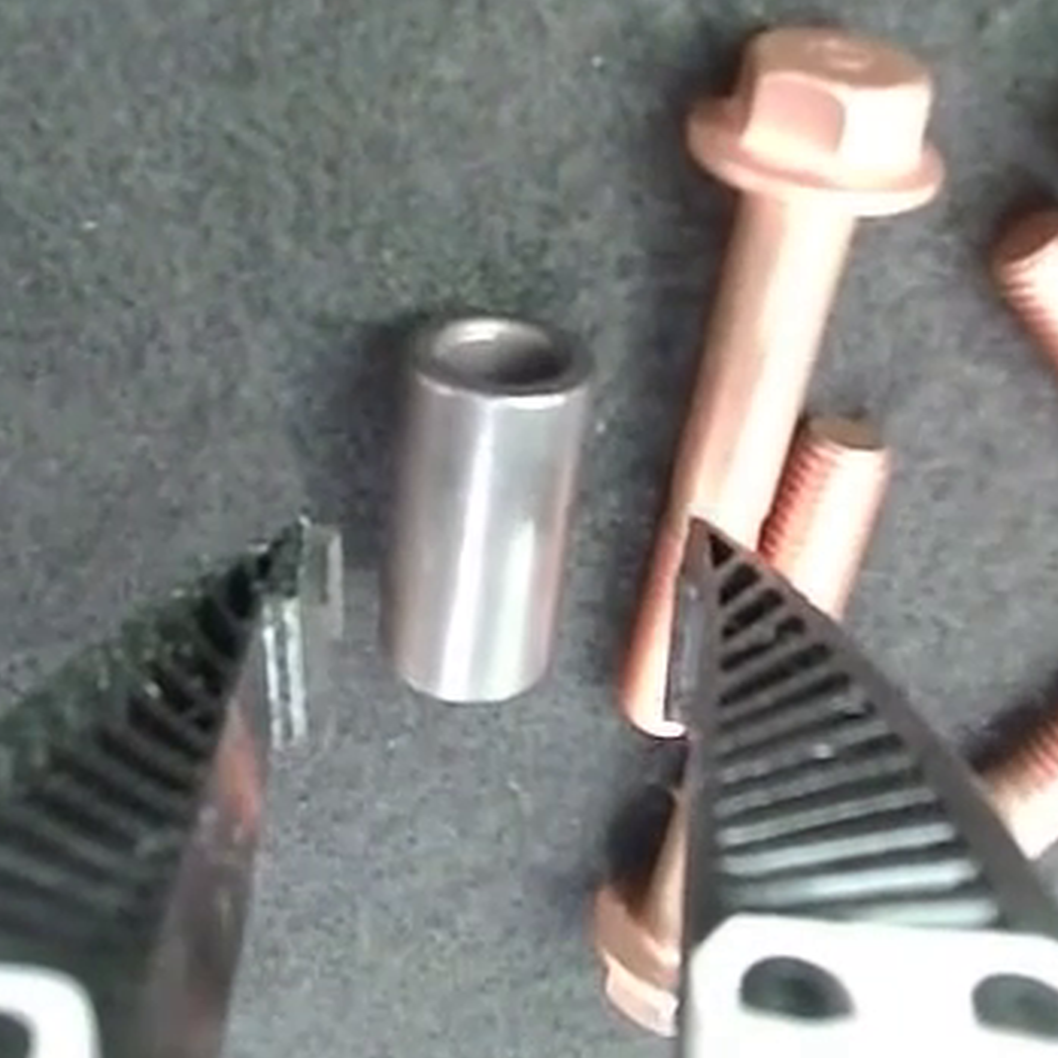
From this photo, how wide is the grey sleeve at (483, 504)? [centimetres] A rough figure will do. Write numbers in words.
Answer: Two centimetres
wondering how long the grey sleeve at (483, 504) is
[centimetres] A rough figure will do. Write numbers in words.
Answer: Four centimetres
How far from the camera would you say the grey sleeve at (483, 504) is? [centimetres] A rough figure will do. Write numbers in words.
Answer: Thirteen centimetres
